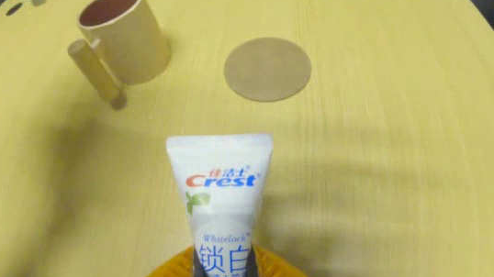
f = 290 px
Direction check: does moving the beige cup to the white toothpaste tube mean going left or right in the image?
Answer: right
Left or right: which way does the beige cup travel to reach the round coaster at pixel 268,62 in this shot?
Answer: right
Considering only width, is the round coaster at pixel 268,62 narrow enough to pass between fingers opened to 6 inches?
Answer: Yes
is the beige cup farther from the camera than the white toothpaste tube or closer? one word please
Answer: farther
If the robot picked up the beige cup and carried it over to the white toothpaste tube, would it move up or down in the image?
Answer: down
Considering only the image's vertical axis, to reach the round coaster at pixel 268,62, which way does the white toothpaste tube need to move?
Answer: up
